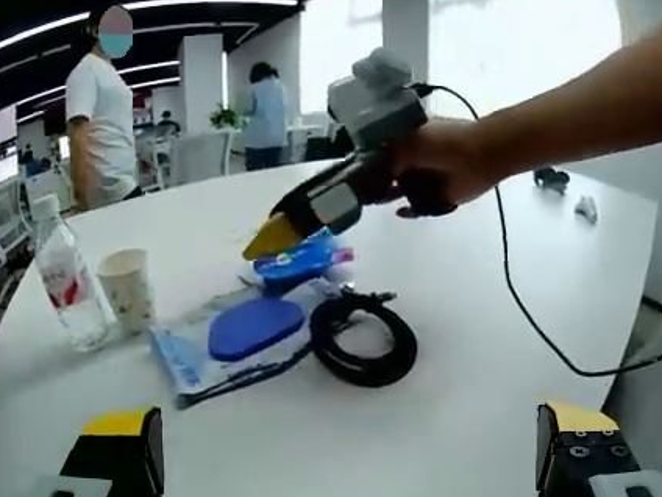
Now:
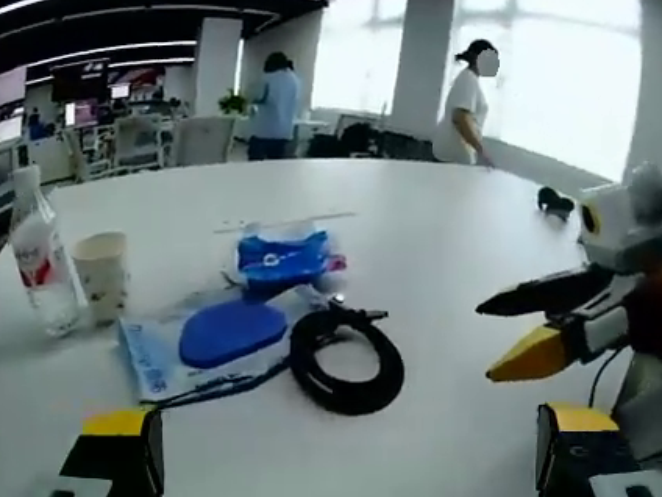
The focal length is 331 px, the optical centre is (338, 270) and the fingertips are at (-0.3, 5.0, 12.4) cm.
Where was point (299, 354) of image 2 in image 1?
[320, 338]
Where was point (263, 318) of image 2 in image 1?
[281, 311]
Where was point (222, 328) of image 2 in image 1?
[245, 325]
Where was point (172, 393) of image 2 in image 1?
[207, 385]
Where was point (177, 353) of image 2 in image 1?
[207, 351]
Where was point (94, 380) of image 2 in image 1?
[131, 384]
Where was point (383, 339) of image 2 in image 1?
[395, 318]
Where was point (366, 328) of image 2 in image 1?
[378, 310]
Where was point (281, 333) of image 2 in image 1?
[301, 323]
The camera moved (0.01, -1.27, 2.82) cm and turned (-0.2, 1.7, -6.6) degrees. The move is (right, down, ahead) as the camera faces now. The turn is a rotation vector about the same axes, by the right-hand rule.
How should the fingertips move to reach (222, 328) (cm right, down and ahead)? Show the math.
Same point in image 1: (245, 325)
Lens distortion: too large to triangulate
Depth by eye ≈ 30.0 cm
Right of the camera ≈ -11.1 cm
Down from the camera ≈ 5.6 cm
From the fingertips = (right, down, depth) - fingertips = (-11.1, 5.6, 30.0) - (-0.3, 5.0, 12.4) = (-10.8, 0.6, 17.6) cm
Between the fingers? no
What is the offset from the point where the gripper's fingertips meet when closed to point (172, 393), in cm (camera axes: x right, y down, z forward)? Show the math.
Same point in image 1: (207, 385)
Lens distortion: too large to triangulate
Depth by eye ≈ 22.8 cm
Right of the camera ≈ -13.3 cm
Down from the camera ≈ 9.8 cm
From the fingertips = (right, down, depth) - fingertips = (-13.3, 9.8, 22.8) - (-0.3, 5.0, 12.4) = (-13.0, 4.8, 10.4) cm
Between the fingers? no
